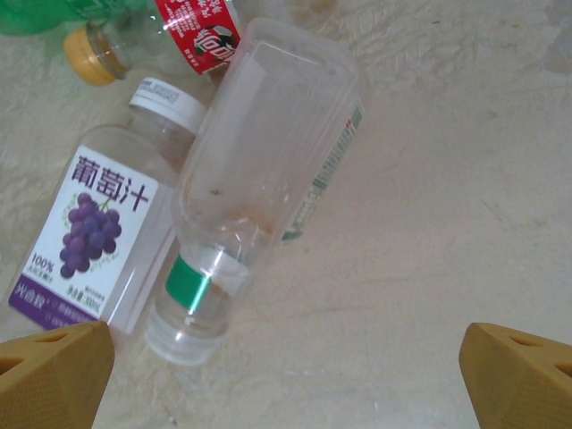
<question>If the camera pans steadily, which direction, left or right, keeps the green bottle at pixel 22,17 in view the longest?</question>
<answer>Left</answer>
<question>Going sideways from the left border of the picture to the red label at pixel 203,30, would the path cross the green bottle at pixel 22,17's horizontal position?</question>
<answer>Yes</answer>
